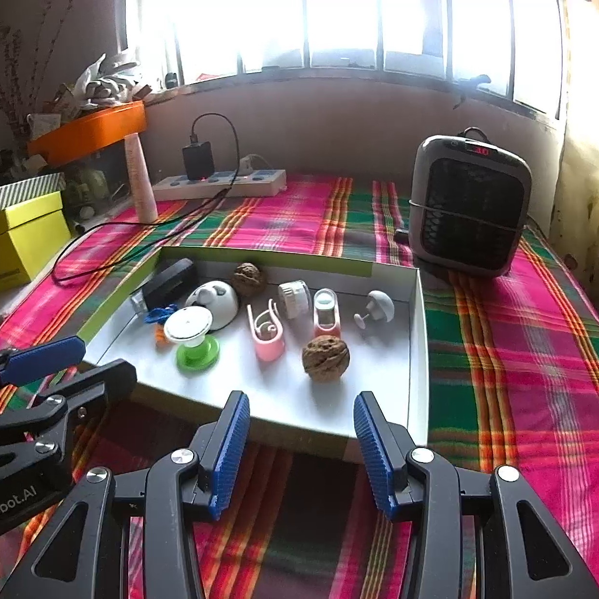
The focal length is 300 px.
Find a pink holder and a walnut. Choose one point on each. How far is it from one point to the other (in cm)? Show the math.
Pink holder: at (267, 330), depth: about 21.0 cm
Walnut: at (326, 354), depth: about 17.6 cm
Difference in the image plane: about 4.1 cm
Depth difference = 21.0 - 17.6 = 3.4 cm
Distance = sqrt(difference in the image plane^2 + depth difference^2) = sqrt(4.1^2 + 3.4^2) = 5.3 cm
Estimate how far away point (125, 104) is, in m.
0.391
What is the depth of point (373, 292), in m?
0.214
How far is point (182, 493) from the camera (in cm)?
6.6
